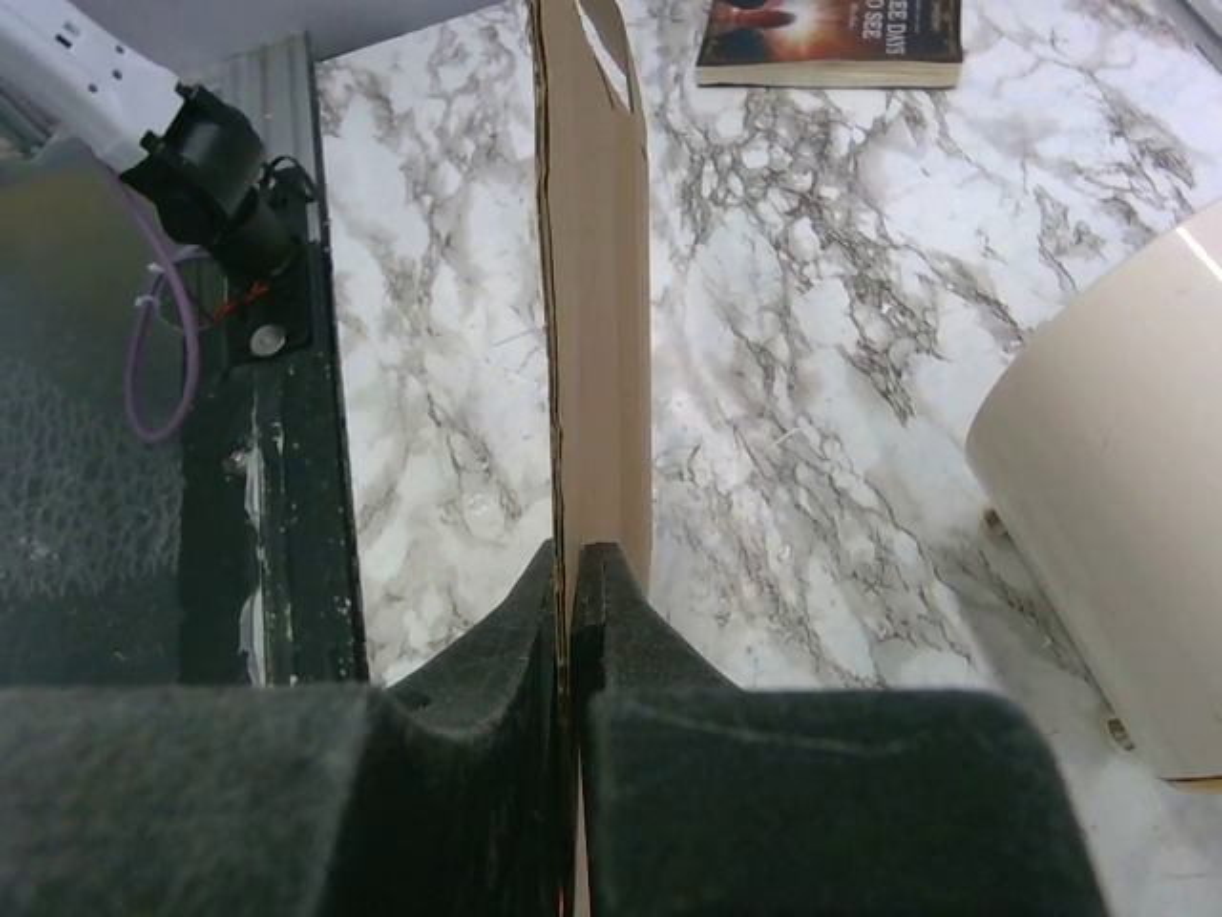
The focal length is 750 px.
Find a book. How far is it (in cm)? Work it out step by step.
Pixel: (831, 42)
Endpoints: (701, 44), (961, 44)
Size in pixels = 961 − 701 = 260 px
Real size ≈ 20.9 cm
Depth = focal length × real size ÷ size in pixels = 750 × 20.9 ÷ 260 = 60.3 cm
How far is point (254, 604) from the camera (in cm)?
51.1
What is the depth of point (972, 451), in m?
0.37
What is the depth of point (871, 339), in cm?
51.5
